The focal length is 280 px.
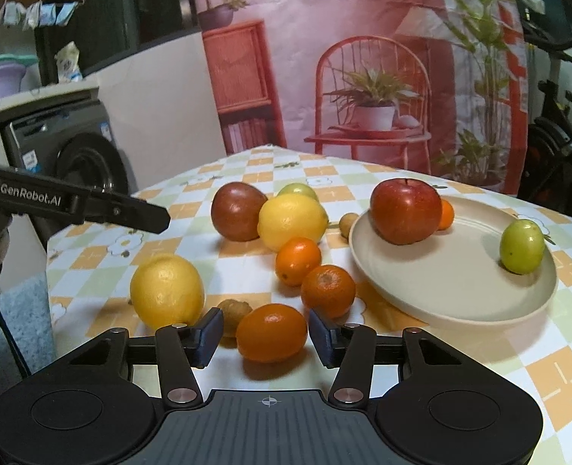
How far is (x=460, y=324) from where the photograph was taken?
14.2 centimetres

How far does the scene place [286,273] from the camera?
0.219 m

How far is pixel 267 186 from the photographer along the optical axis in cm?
45.1

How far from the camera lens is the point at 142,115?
1166 mm

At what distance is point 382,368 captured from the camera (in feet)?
0.458

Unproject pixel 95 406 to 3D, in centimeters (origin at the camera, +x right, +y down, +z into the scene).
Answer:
(-4.0, 3.7, 4.2)

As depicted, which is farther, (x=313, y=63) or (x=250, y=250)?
(x=313, y=63)

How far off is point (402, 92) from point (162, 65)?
1.028m

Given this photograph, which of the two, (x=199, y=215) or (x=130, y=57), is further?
(x=130, y=57)

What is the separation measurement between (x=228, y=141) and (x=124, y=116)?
2.273 feet

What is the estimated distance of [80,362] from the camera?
0.197 ft

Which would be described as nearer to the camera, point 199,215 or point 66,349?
point 66,349

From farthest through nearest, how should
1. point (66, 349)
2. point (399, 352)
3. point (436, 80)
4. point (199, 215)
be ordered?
point (436, 80)
point (199, 215)
point (66, 349)
point (399, 352)

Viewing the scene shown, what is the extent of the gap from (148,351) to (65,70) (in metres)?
1.724

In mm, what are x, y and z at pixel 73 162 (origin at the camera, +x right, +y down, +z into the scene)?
(-937, -331, 976)

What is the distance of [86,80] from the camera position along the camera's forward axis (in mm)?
1007

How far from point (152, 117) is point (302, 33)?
820 millimetres

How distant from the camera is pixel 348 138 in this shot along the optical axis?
0.919 meters

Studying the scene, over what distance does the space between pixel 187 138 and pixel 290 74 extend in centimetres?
63.6

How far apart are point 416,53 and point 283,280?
0.948 metres

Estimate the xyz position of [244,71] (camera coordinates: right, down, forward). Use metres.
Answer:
(-0.126, -0.527, 0.814)

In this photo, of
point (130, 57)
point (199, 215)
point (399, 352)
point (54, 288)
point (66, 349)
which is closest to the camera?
point (399, 352)

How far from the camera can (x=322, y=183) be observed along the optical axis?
43.4 centimetres
